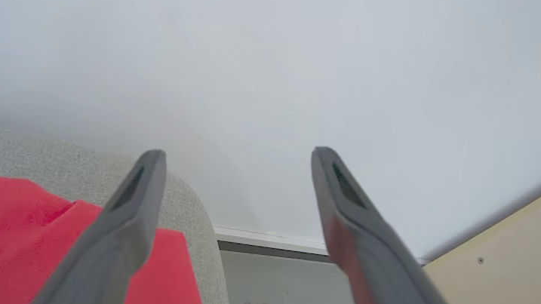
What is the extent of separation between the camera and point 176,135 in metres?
0.470

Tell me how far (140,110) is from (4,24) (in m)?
0.156

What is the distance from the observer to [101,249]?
7.3 cm

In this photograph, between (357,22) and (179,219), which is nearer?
(179,219)

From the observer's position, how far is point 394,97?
50.3 centimetres

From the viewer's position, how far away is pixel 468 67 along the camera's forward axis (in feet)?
1.624

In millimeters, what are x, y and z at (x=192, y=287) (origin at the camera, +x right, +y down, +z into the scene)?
(-56, 96, 261)

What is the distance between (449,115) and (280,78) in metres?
0.274

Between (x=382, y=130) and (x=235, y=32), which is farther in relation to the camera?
(x=382, y=130)

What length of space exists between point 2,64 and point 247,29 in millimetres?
253

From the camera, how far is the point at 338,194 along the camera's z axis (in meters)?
0.095

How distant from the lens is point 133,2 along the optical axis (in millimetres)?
348

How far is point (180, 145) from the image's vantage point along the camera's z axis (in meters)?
0.482

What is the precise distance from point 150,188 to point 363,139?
48.3 centimetres

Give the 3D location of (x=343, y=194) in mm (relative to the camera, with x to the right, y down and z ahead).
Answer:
(19, 11, 98)

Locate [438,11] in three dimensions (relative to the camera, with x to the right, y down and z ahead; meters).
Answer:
(0.188, -0.158, 0.424)

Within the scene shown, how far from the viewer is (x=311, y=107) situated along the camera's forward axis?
48.5 centimetres

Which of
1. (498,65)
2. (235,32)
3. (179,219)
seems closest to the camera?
(179,219)

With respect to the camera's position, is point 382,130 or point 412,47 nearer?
point 412,47

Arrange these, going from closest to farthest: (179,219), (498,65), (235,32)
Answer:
(179,219) → (235,32) → (498,65)

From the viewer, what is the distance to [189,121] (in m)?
0.459

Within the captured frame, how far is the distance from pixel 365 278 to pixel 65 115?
43.0 centimetres

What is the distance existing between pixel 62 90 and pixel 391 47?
0.379m
